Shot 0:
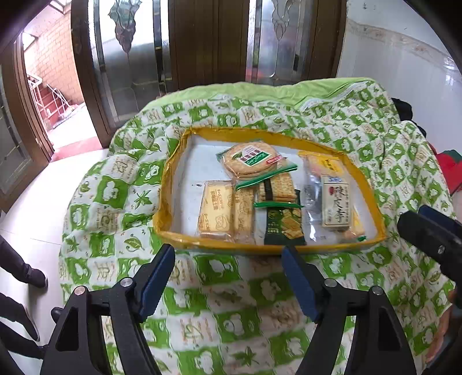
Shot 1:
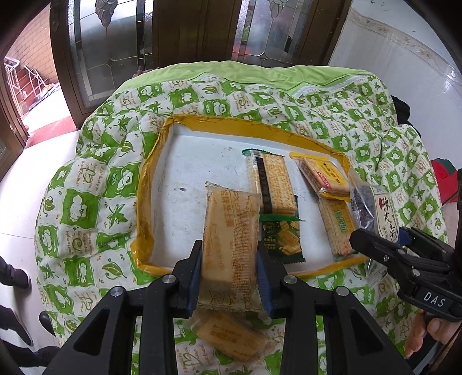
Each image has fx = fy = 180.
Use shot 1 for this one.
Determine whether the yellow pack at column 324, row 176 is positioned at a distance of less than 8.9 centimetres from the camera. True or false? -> false
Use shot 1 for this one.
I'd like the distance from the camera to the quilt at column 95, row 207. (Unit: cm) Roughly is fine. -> 15 centimetres
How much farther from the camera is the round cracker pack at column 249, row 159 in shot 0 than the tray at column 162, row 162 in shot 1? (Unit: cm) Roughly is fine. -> 3 centimetres
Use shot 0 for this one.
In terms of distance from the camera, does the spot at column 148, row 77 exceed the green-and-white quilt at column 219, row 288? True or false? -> true
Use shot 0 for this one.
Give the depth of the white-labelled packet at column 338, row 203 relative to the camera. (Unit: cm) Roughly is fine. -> 18 centimetres
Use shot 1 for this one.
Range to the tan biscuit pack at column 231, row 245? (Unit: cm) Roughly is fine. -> 11 centimetres
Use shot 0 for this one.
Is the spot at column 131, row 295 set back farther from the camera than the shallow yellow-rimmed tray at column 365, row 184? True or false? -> false
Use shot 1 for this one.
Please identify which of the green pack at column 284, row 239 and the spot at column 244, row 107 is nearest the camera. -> the green pack at column 284, row 239
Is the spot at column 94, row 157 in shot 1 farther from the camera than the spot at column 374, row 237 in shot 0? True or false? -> false
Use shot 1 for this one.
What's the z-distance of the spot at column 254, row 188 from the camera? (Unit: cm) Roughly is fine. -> 19 centimetres
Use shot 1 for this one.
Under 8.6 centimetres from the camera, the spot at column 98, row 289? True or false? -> false
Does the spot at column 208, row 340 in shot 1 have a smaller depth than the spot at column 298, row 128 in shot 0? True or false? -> true
